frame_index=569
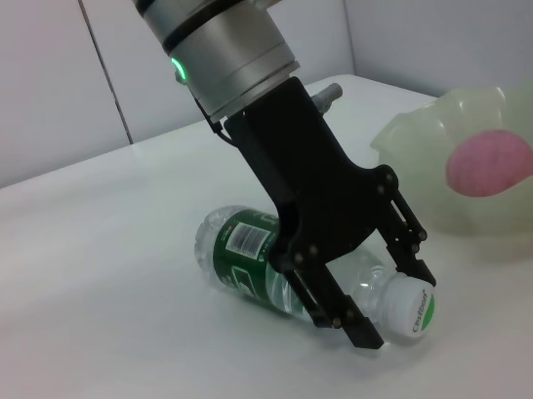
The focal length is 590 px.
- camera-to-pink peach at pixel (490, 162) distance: 42.2 cm
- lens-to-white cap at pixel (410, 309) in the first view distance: 32.1 cm
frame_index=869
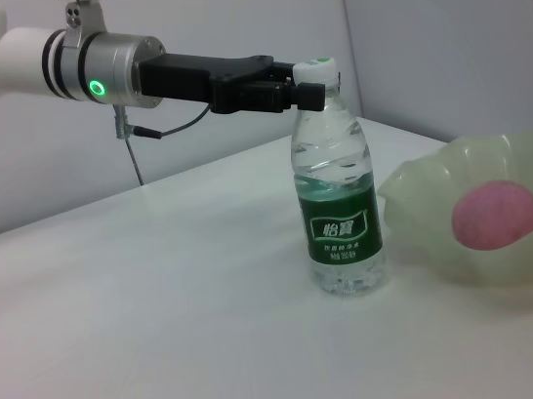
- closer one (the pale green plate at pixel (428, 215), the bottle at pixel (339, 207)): the bottle
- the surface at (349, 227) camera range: 43.2 cm
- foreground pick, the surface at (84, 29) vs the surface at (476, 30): the surface at (84, 29)
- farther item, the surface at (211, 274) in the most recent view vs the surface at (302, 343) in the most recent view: the surface at (211, 274) in the most recent view
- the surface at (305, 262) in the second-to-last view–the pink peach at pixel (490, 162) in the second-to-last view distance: 19.8 cm
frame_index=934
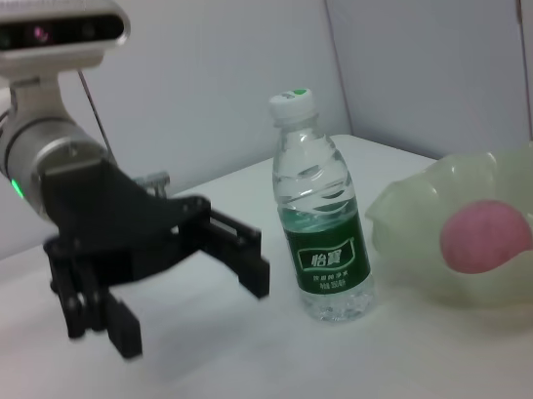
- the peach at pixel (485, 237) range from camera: 42.2 cm
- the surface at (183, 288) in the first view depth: 46.4 cm
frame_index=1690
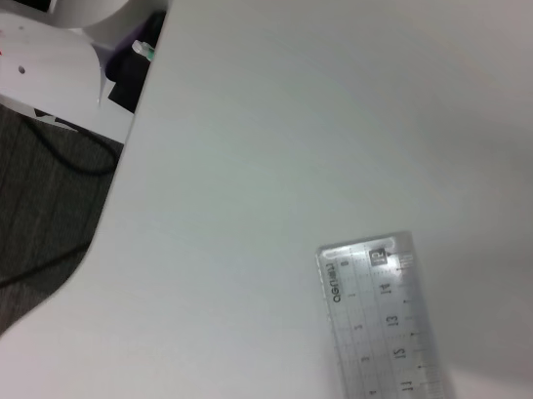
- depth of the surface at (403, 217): 18.4 cm
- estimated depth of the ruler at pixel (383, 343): 18.8 cm
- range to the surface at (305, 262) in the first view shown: 29.6 cm
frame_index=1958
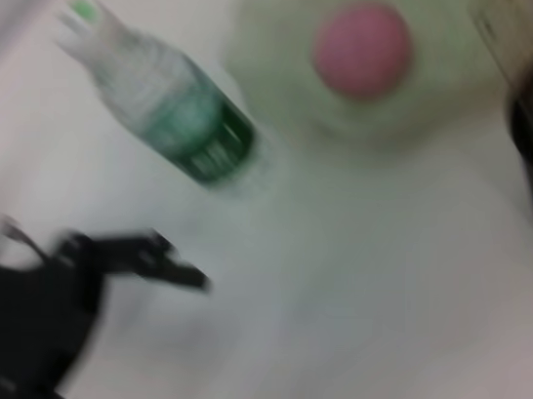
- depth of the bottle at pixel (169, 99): 34.1 cm
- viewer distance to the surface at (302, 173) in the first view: 29.4 cm
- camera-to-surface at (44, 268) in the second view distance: 64.9 cm
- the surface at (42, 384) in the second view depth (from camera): 45.2 cm
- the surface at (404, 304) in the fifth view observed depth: 33.9 cm
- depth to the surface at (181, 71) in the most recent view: 34.4 cm
